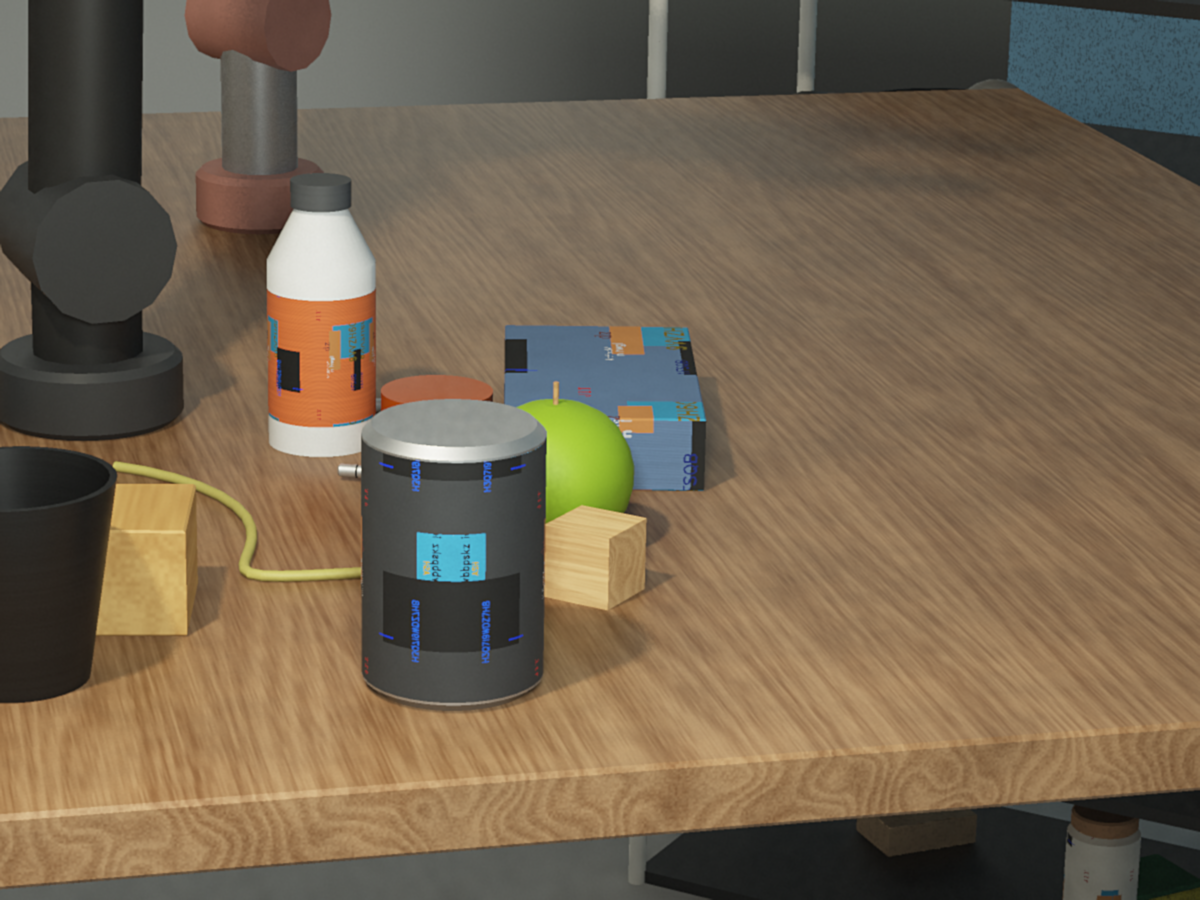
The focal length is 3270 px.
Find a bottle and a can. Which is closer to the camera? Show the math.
Bottle: pixel (320, 323), depth: about 159.9 cm
Can: pixel (453, 553), depth: about 128.0 cm
Depths: 128.0 < 159.9
Closer: can
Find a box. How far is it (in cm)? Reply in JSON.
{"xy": [623, 388], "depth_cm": 161.5}
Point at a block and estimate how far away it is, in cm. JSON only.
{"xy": [595, 557], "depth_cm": 141.4}
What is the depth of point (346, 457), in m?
1.619
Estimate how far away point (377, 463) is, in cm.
128.3
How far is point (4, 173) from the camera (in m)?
2.208
